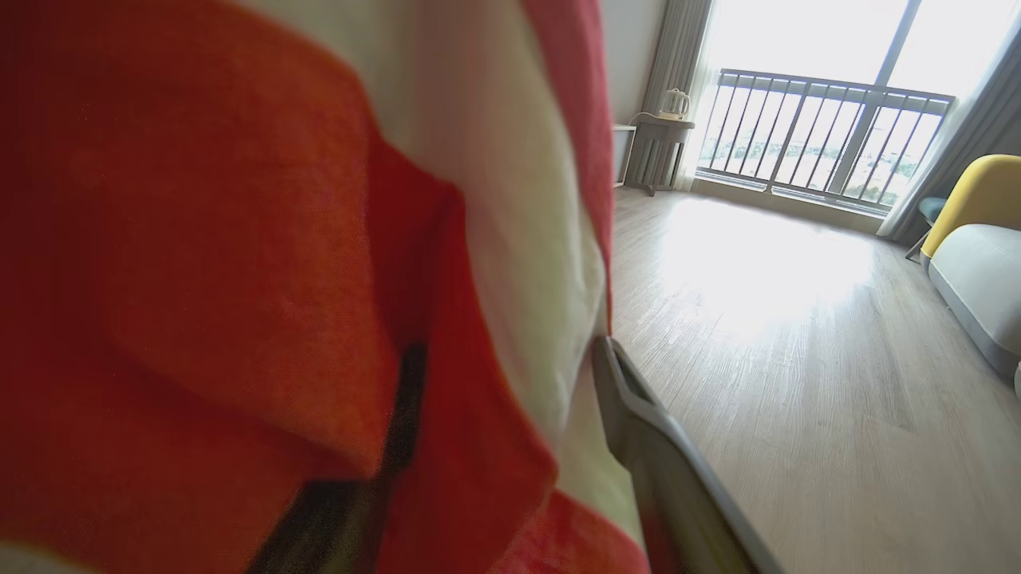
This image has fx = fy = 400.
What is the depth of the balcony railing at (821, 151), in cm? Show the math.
Real size ≈ 87.2 cm
Edge pixels: (812, 198), (835, 80)
Apparent size = √((835 - 812)² + (198 - 80)²) = 120 px
Depth = focal length × real size / apparent size = 400 × 87.2 / 120 = 290.7 cm
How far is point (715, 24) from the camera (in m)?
2.863
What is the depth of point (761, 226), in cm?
258.7
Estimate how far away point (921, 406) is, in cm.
102.1
